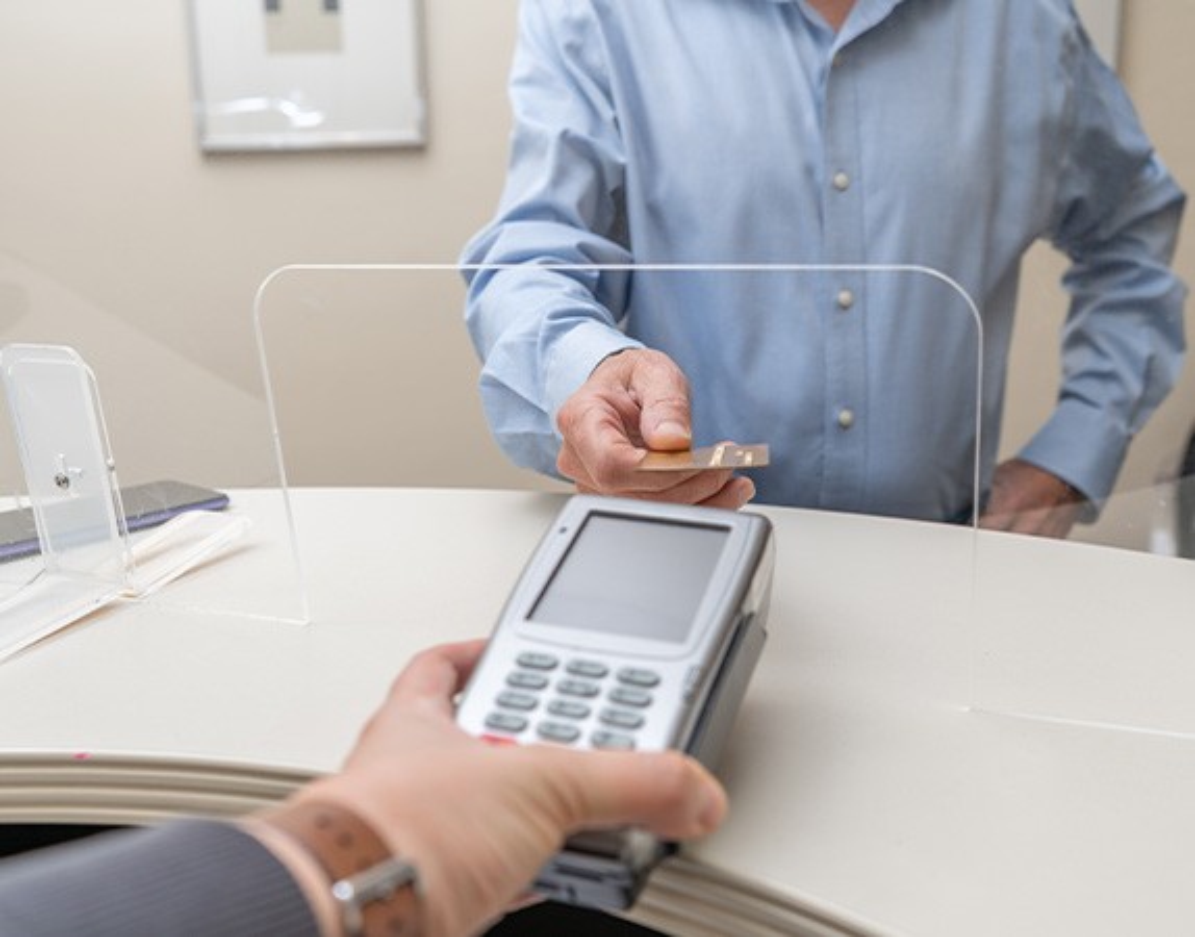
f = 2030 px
Prompt: Give the depth of the shirt cuff located at column 1081, row 450 relative to the camera. Tell me briefly.
Response: Approximately 4.4 feet.

Prompt: How far is the card reader terminal from me, looking through this camera? Tell me briefly.
Response: Approximately 3.0 feet.

Prompt: From the camera's point of view, is the point at column 875, row 432 more than 2 feet away? Reply YES or NO.
Response: YES

Prompt: What depth would a depth sensor at the camera report for the point at column 837, row 659? Tell me briefly.
Response: Roughly 3.5 feet from the viewpoint.

Prompt: Okay, the point at column 844, row 338 versus the point at column 1162, row 32: which one's closer to the camera? Tell me briefly.
Response: The point at column 844, row 338 sits closer.

Prompt: distance from the shirt cuff located at column 1081, row 450 to the card reader terminal located at column 623, row 654? Tell me briefly.
Response: About 1.7 feet.

Prompt: Distance from the point at column 875, row 432 to the point at column 1162, row 32? Tell me briefly.
Response: Looks like 1.6 feet.

Prompt: Next, the distance between the point at column 844, row 338 and the point at column 837, row 659. Tell me briefly.
Response: About 0.7 feet apart.

